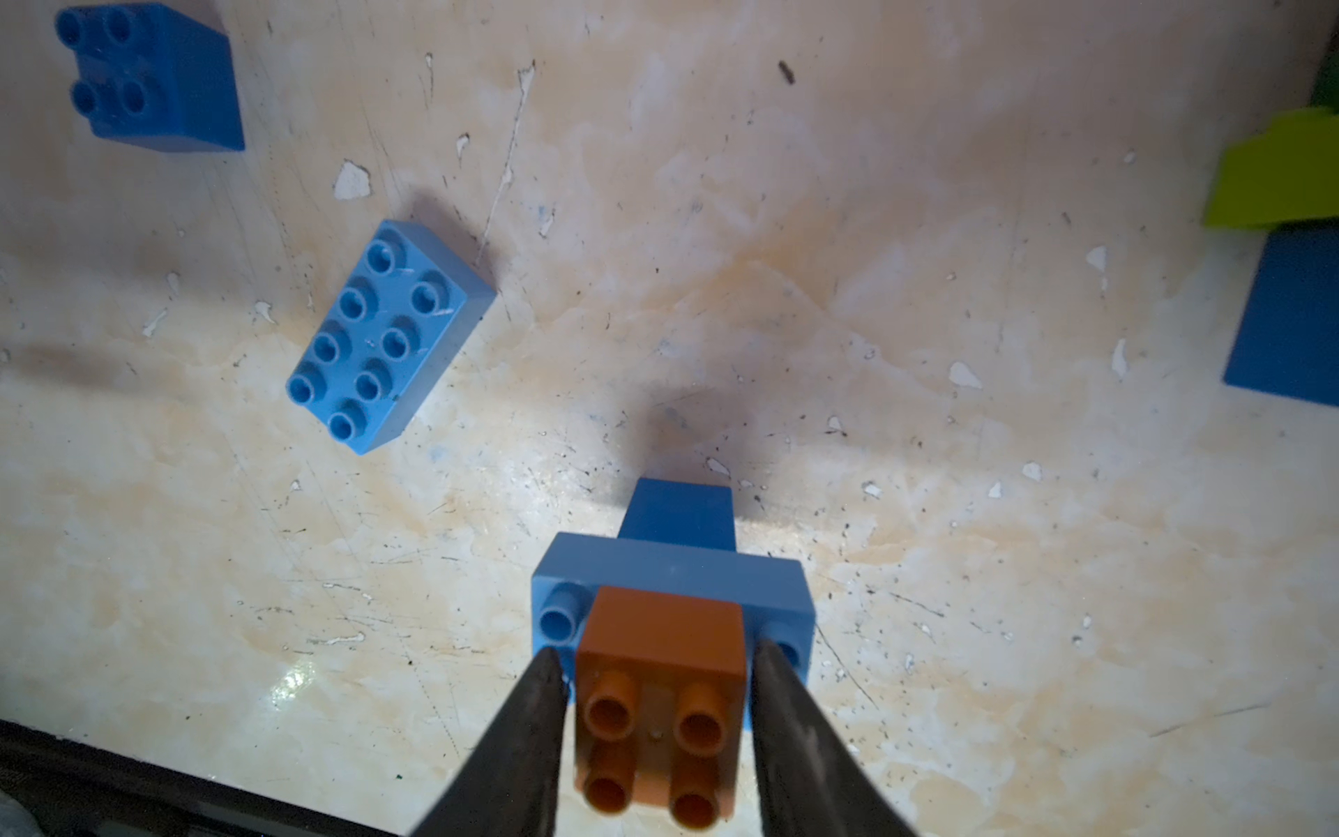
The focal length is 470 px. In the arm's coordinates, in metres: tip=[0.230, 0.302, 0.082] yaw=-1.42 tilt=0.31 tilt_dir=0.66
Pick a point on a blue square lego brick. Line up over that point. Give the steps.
Blue square lego brick: at (411, 303)
Where the gripper would land: (656, 670)
Offset right in the image ≈ -0.076 m
Offset up in the image ≈ 0.068 m
Image right, in the arm's axes = (cos(yaw), sin(yaw)) = (cos(-1.42), sin(-1.42)) = (0.150, -0.989)
Image up, in the arm's axes = (-sin(yaw), cos(yaw)) = (0.989, 0.150)
Move = offset right × image right + offset up × image up = -0.076 × (0.150, -0.989) + 0.068 × (0.989, 0.150) = (0.056, 0.085) m
Target = tip + move = (0.230, 0.302) + (0.056, 0.085) = (0.286, 0.387) m
Distance to move = √(0.056² + 0.085²) = 0.102 m
Already lined up (within 0.02 m)? 0.102 ≥ 0.02, so no
